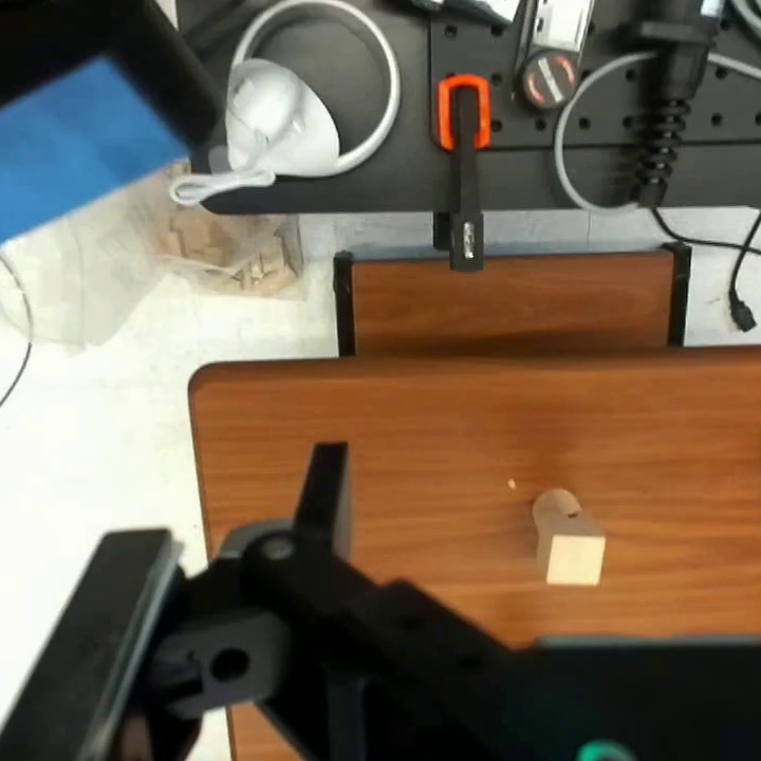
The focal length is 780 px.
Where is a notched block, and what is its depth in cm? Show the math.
Pixel: (575, 559)
Edge pixels: (564, 489), (575, 586)
Size in the image = √((575 - 564)² + (586 - 489)²) = 98 px
Real size ≈ 6.0 cm
Depth = focal length · real size / size in the image = 780 · 6.0 / 98 = 47.8 cm
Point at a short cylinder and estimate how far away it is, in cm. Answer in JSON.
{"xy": [555, 502], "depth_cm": 47.7}
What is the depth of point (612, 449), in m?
0.478
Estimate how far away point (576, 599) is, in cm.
51.5
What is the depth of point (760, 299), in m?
1.209
